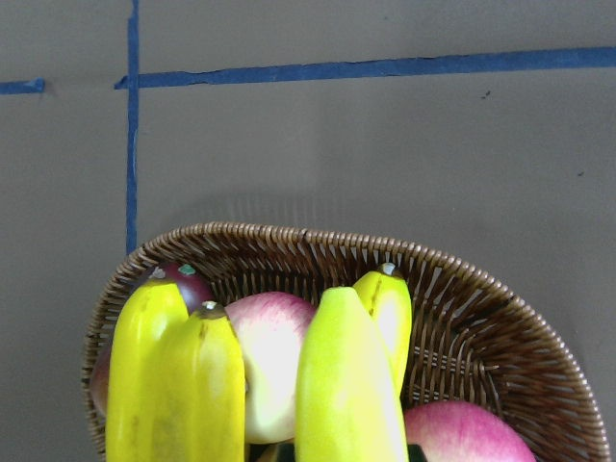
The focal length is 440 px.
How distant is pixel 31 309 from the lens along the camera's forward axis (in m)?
0.383

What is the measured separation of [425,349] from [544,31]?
0.187 meters

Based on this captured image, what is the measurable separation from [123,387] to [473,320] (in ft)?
0.590

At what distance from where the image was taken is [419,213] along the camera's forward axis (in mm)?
266

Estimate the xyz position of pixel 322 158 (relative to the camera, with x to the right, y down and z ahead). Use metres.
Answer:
(0.009, -0.045, 0.283)

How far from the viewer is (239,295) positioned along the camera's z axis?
0.301 metres

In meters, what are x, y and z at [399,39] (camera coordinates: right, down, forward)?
(0.053, -0.112, 0.262)

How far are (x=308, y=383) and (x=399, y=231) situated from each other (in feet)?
0.477

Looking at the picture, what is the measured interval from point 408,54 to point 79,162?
26.2 centimetres

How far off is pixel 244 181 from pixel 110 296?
0.389 ft

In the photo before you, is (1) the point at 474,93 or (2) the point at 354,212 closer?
(1) the point at 474,93

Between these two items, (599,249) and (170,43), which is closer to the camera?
(599,249)

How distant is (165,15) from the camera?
12.41 inches

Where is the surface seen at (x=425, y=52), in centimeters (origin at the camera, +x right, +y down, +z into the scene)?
(6.7, -10.2, 25.7)

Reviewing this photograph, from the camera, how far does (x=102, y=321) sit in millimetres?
301

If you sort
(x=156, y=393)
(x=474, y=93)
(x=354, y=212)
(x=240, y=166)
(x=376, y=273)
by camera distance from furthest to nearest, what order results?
(x=240, y=166), (x=354, y=212), (x=474, y=93), (x=376, y=273), (x=156, y=393)

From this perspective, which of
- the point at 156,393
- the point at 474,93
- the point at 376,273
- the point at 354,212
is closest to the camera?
the point at 156,393

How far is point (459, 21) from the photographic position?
0.250 meters

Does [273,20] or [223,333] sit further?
[273,20]

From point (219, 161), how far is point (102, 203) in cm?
11.0

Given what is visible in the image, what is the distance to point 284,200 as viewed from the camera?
0.965 feet

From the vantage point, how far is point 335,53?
0.904 ft

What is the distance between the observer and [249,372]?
8.72 inches
